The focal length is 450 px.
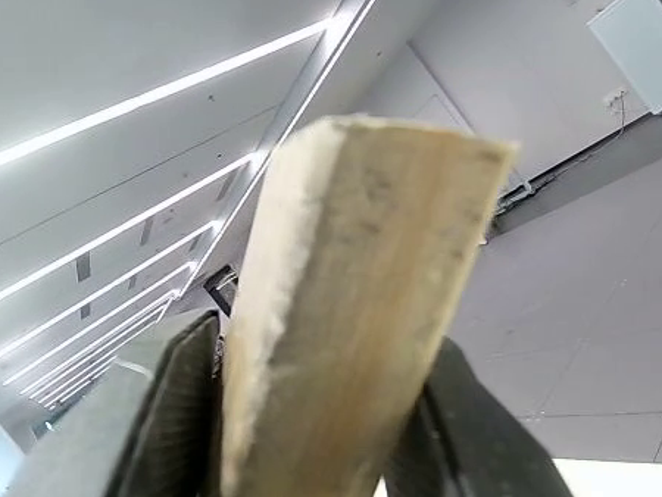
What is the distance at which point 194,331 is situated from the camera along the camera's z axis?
0.243ft

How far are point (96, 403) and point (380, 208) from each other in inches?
1.83

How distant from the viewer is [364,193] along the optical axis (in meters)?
0.056

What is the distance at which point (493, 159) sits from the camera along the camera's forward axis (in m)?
0.056

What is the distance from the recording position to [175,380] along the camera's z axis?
65mm

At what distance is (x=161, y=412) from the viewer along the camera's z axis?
5.9 cm

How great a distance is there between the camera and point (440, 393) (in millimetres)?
64

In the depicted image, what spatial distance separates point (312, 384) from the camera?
0.060m

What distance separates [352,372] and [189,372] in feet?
0.091

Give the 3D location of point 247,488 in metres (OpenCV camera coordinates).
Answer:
(-0.012, 0.035, 0.062)

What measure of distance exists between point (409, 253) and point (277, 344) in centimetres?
2.1

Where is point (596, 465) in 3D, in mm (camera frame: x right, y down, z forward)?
(248, 204, 423)

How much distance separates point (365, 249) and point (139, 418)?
37 millimetres

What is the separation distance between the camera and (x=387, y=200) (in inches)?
2.22

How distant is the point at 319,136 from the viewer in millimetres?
56

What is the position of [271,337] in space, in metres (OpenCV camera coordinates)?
(-0.008, 0.012, 0.058)

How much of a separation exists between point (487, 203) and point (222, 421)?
0.050m
